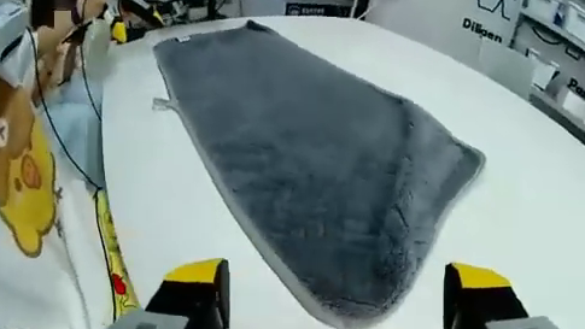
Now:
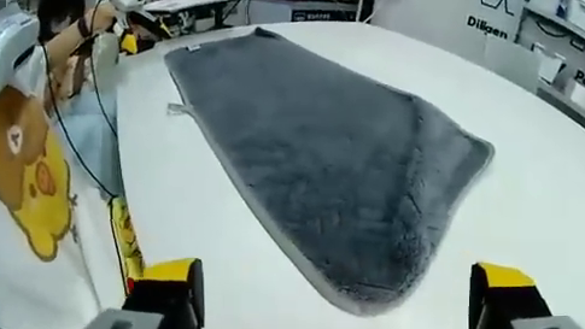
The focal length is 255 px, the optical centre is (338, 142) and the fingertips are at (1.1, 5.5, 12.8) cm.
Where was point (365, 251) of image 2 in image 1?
[349, 264]
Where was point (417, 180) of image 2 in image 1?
[406, 192]
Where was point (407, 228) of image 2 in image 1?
[393, 243]
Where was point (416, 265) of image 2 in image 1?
[402, 281]
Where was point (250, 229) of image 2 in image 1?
[232, 236]
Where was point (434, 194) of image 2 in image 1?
[422, 207]
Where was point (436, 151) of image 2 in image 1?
[425, 160]
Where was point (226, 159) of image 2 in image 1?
[209, 161]
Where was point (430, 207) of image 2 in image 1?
[417, 221]
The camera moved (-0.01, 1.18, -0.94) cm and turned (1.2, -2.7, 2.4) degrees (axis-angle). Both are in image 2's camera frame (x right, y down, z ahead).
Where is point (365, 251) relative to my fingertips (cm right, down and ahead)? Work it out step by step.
In image 1: (349, 264)
Lens distortion: too large to triangulate
Depth ≈ 19.0 cm
Right of the camera ≈ 2.1 cm
Down from the camera ≈ 8.7 cm
From the fingertips = (right, down, depth) - fingertips = (2.1, 8.7, 19.0) - (1.1, 5.5, 12.8) = (1.0, 3.2, 6.2) cm
Is that point where the fingertips would close? no
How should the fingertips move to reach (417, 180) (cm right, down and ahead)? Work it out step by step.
In image 1: (406, 192)
Lens distortion: small
Corrected for the turn = (406, 192) rotated by (-1.2, 2.7, -2.4) degrees = (422, 195)
Parallax in y = 195 - 180 = 15 px
Pixels from centre = 195 - 142 = 53 px
Depth = (focal length * move down - pixels from centre * move ahead) / parallax = (255 * 1.18 - 53 * (-0.94)) / 15 = (300.9 - (-49.82)) / 15 = 350.72 / 15 = 23.4 cm
Right of the camera ≈ 7.6 cm
Down from the camera ≈ 3.6 cm
From the fingertips = (right, down, depth) - fingertips = (7.6, 3.6, 23.4) - (1.1, 5.5, 12.8) = (6.5, -1.9, 10.6) cm
Is that point where the fingertips would close? no
